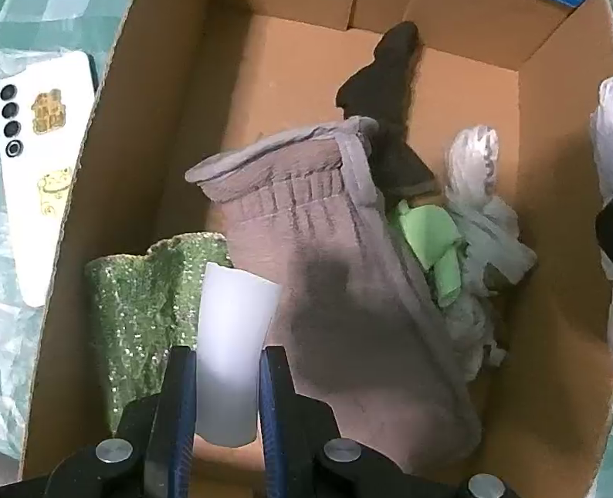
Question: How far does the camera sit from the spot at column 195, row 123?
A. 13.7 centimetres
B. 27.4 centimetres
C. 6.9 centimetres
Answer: B

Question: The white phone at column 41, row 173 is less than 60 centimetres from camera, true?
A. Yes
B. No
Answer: A

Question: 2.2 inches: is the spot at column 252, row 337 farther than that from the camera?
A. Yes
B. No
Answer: A

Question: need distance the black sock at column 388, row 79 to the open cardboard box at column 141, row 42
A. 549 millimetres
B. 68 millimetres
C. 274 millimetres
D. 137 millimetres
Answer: D

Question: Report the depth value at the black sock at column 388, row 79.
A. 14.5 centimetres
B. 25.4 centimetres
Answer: B

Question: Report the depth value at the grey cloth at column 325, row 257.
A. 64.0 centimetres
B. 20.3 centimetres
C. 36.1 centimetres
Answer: B

